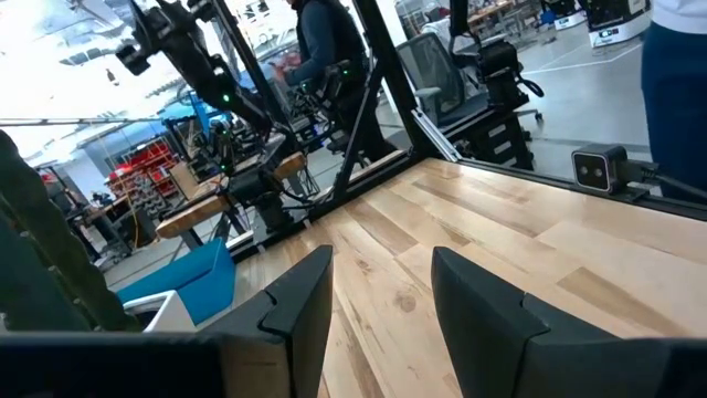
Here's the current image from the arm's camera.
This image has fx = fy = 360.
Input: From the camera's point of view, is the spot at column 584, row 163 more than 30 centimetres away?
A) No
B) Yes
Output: B
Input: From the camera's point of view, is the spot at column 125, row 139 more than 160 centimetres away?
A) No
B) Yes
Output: B
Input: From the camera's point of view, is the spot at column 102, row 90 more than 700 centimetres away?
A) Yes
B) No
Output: B
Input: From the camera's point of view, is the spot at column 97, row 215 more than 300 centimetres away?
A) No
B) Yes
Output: B
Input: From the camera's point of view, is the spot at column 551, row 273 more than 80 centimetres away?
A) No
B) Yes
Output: A
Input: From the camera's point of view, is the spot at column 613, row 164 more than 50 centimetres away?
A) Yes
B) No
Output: B
